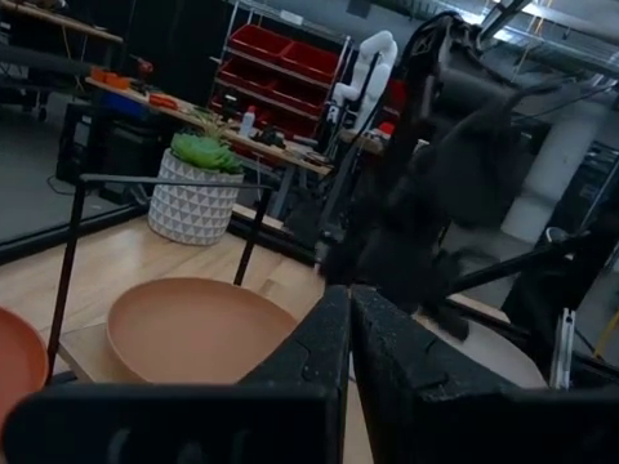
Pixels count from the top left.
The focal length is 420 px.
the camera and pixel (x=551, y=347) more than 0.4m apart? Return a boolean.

true

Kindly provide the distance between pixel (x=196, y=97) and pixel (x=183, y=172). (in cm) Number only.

353.9

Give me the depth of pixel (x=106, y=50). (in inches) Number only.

146.7

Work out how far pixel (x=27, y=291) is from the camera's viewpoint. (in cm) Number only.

45.2

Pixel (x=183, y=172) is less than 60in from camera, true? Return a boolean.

true

